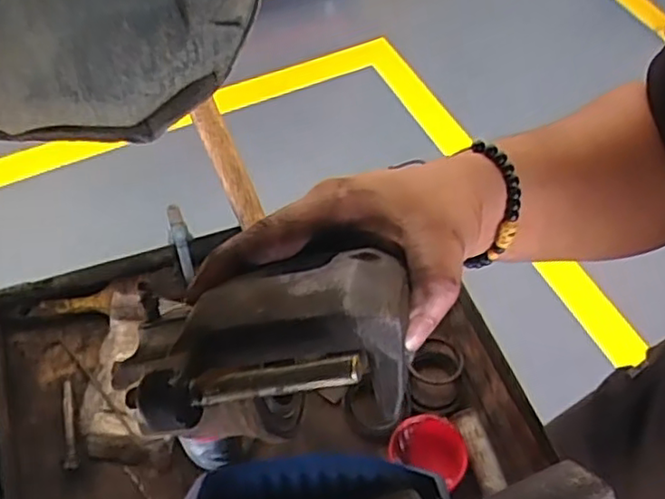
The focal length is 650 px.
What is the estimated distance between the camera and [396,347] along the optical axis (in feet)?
0.79

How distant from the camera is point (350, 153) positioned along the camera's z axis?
2165 millimetres

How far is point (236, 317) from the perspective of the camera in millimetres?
247

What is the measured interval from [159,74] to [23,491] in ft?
1.42

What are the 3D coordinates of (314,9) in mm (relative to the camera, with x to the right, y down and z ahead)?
(-58, -781, 2117)

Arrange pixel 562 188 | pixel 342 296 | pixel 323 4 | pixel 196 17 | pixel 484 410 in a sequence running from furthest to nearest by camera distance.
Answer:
pixel 323 4 → pixel 484 410 → pixel 562 188 → pixel 196 17 → pixel 342 296

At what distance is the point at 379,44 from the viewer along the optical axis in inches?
82.65

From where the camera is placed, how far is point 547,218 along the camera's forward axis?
0.38 meters

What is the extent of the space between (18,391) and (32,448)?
6.0 centimetres

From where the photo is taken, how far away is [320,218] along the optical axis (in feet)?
0.99

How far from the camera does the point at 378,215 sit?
0.30m

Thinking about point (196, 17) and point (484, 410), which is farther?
point (484, 410)

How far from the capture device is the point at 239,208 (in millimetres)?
669

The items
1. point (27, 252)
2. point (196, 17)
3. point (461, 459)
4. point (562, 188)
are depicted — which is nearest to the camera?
point (196, 17)

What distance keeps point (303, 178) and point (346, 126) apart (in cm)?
21.8

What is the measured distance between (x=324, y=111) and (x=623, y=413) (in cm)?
158.9

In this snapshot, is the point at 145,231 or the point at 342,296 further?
the point at 145,231

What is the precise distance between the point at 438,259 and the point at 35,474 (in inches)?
18.25

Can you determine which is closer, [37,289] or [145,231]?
[37,289]

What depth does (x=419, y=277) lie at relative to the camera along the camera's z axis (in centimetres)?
27.6

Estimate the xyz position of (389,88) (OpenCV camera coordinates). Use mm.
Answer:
(185, -524, 2116)

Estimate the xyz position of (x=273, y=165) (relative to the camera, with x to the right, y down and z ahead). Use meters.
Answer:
(-0.185, -0.261, 2.022)

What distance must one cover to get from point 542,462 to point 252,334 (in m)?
0.45
